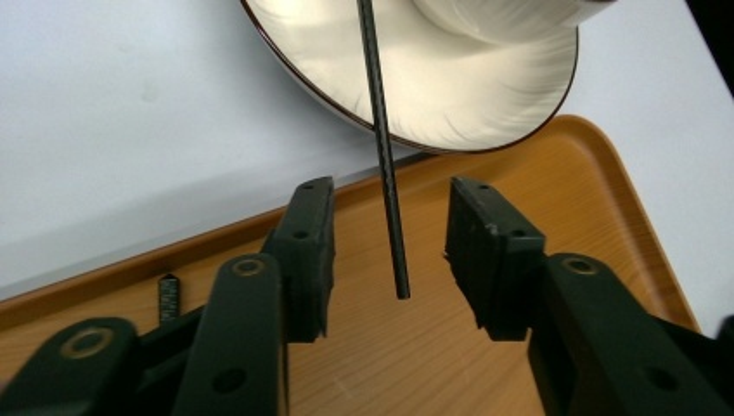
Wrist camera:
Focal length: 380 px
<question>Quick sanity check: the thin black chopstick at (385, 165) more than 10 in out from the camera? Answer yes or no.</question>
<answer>no</answer>
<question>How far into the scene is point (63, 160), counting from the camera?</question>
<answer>12.4 cm.</answer>
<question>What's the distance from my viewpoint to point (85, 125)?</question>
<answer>About 12.9 cm.</answer>
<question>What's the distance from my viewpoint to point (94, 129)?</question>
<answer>Depth: 13.0 cm.</answer>
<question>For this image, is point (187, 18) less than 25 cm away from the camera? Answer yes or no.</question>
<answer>yes</answer>
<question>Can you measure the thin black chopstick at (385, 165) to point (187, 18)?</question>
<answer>10.3 cm or so.</answer>
